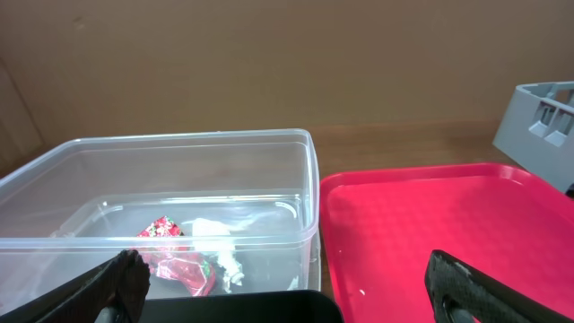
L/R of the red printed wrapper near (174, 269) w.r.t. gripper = left
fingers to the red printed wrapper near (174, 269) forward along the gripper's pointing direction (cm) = 10.8
